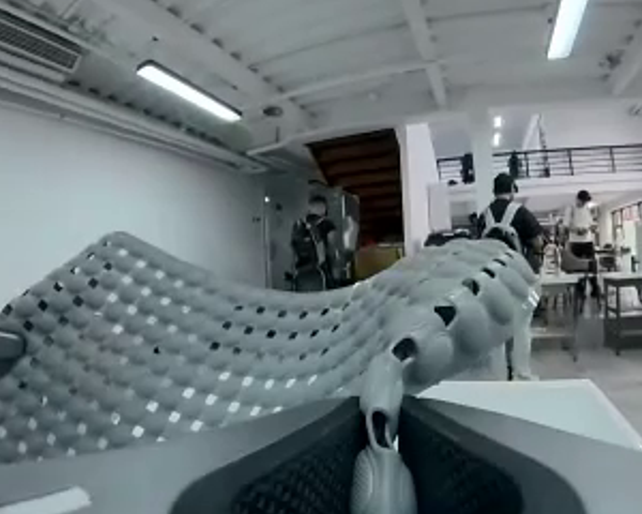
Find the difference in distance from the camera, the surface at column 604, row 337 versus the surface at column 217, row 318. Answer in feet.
6.7 ft

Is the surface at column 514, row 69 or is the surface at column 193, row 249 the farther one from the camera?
the surface at column 193, row 249

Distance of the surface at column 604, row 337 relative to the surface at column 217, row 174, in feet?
16.9 ft

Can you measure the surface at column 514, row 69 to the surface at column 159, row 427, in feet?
11.6 ft

